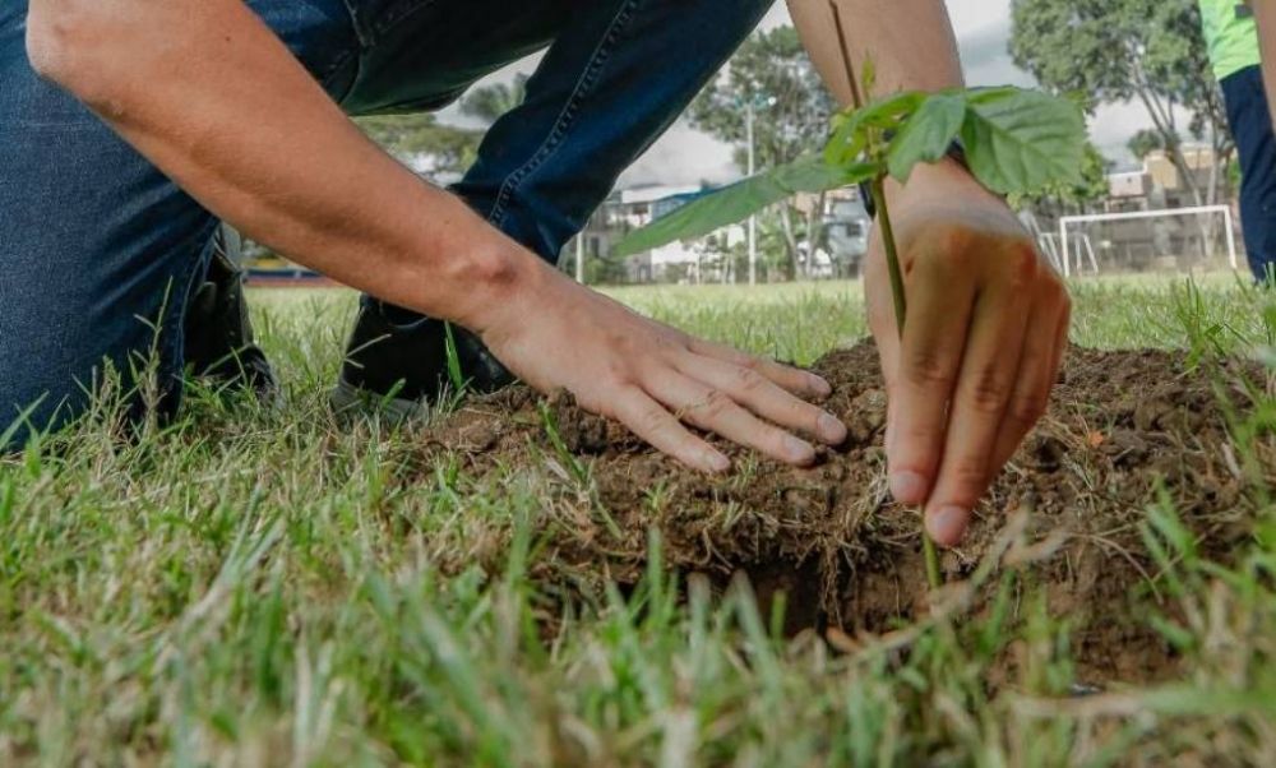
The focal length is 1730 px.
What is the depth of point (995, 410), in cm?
92.1
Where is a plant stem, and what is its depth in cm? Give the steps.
Location: (900, 322)
Edge pixels: (881, 176), (934, 586)
Apparent size = sqrt((934 - 881)^2 + (586 - 176)^2) = 413 px
Physical size: about 21.3 cm
Distance = focal length * physical size / apparent size = 1730 * 21.3 / 413 = 89.2 cm
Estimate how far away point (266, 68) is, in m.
1.126
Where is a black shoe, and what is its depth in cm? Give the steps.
Location: (410, 362)
Edge pixels: (346, 361), (513, 374)
Apparent size = sqrt((513 - 346)^2 + (374 - 361)^2) = 168 px
Physical size: about 14.8 cm
Distance = focal length * physical size / apparent size = 1730 * 14.8 / 168 = 152.4 cm
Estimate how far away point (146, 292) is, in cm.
140.0
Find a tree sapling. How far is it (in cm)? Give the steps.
Location: (893, 148)
Edge pixels: (618, 250), (1082, 118)
Apparent size = sqrt((1082 - 618)^2 + (250 - 118)^2) = 482 px
Physical size: about 23.0 cm
Distance = focal length * physical size / apparent size = 1730 * 23.0 / 482 = 82.6 cm
